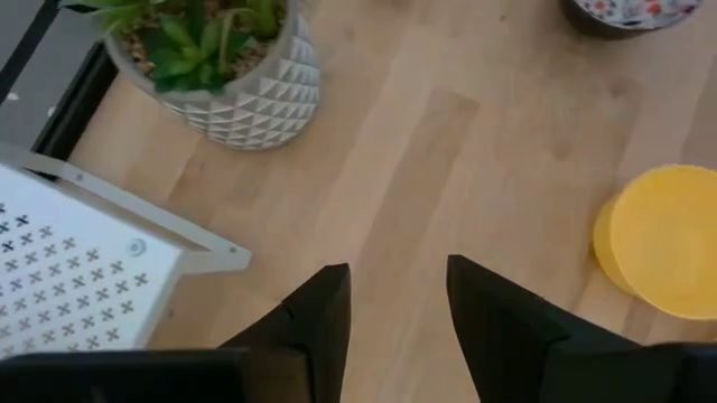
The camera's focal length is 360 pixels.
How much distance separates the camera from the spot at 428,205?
About 13.1 inches.
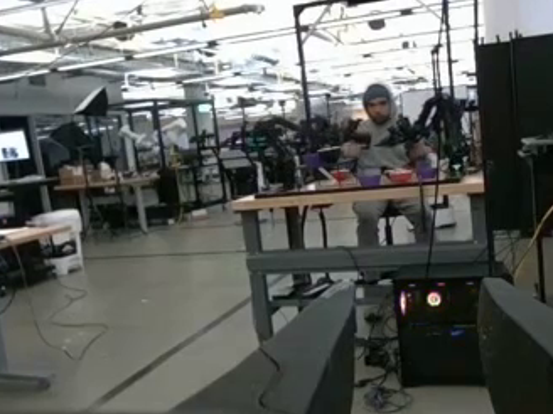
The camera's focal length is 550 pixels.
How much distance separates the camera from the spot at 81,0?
About 215.4 inches.
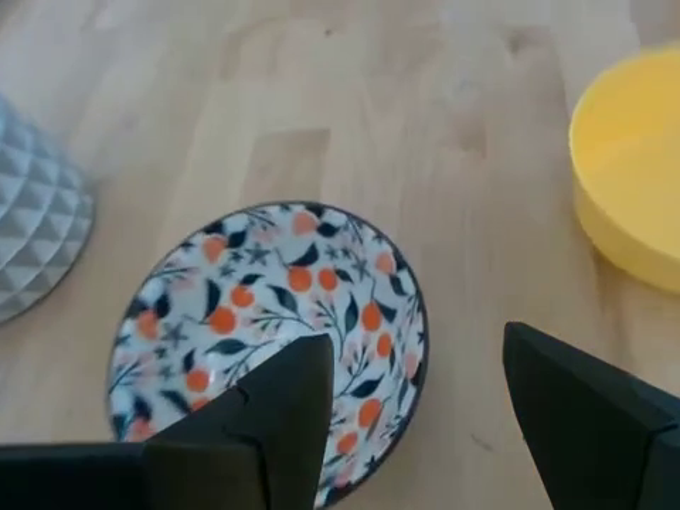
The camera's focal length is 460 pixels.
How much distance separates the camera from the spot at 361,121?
About 11.2 inches.
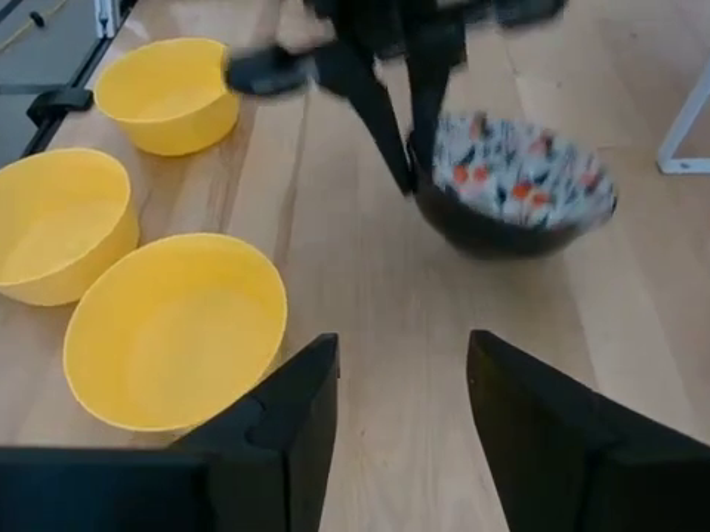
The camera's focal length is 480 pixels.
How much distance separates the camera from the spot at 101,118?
About 17.5 inches.
